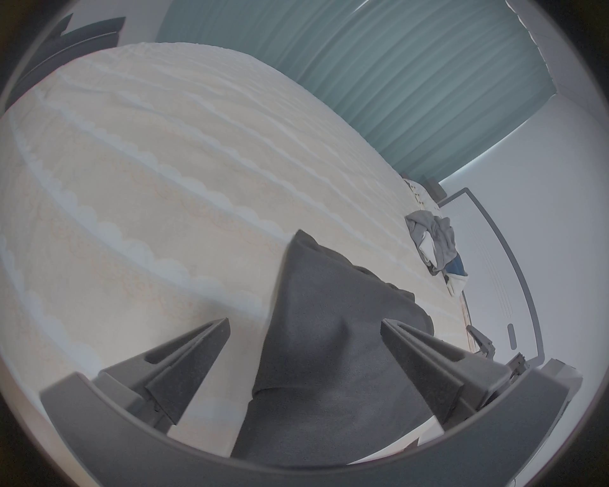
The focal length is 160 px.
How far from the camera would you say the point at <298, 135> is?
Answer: 0.314m
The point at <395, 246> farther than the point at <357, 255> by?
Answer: 0.115m
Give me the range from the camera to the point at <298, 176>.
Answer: 0.236m
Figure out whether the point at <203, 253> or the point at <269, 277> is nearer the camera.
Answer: the point at <203, 253>
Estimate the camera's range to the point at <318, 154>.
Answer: 0.322m
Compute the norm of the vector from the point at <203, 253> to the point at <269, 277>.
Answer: 0.055m
